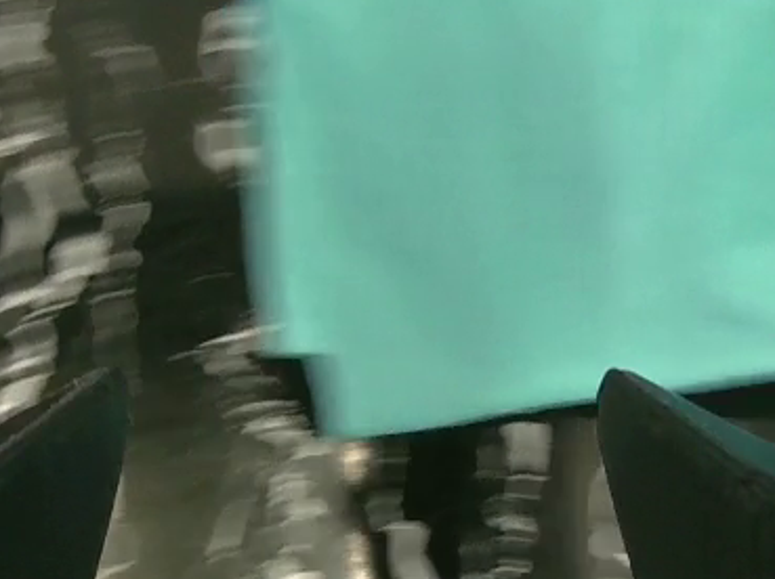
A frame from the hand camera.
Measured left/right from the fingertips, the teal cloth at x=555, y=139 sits 8 centimetres right.
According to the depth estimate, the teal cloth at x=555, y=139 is 36 centimetres from the camera.
